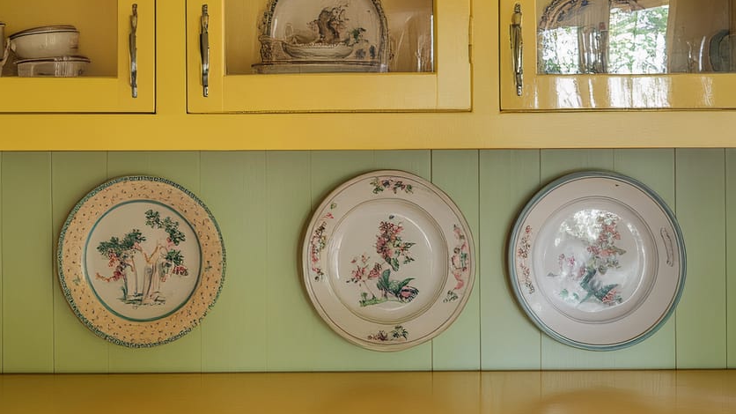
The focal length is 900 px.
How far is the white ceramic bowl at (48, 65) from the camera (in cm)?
139.9
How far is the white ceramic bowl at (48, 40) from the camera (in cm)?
140.6
